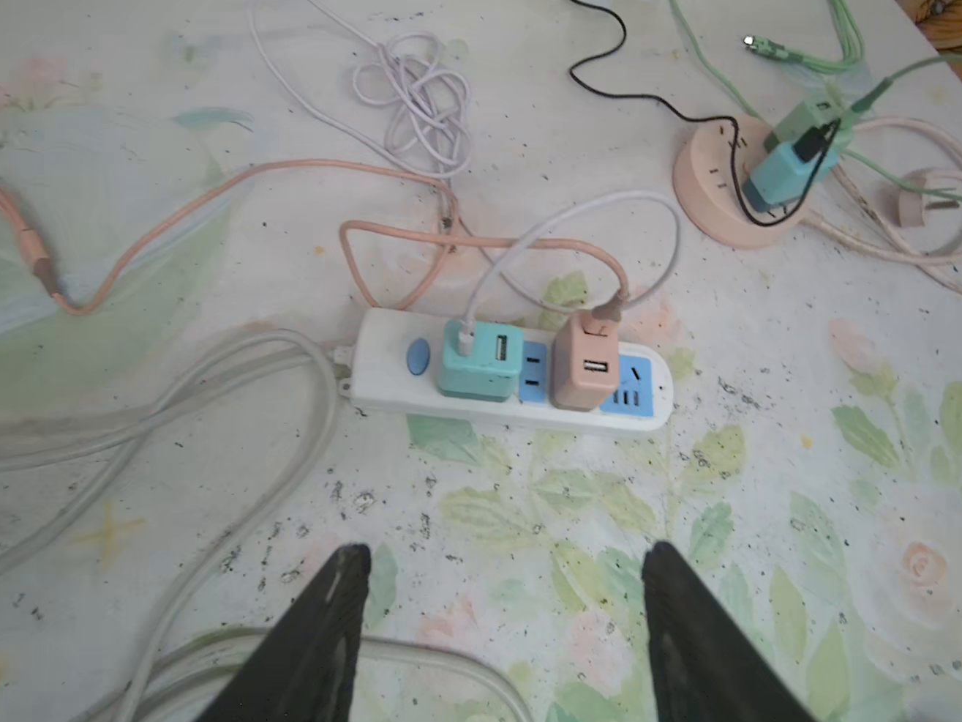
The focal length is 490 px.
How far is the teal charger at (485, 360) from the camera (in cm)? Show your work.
Physical span: about 3.9 cm
Opposite edges: (442, 356), (522, 365)
Span in pixels = sqrt((522 - 442)^2 + (365 - 356)^2) = 81 px
Depth = focal length * physical span / span in pixels = 490 * 3.9 / 81 = 23.6 cm
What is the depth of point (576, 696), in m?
0.26
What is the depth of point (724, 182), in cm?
36.8
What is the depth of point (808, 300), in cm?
37.7
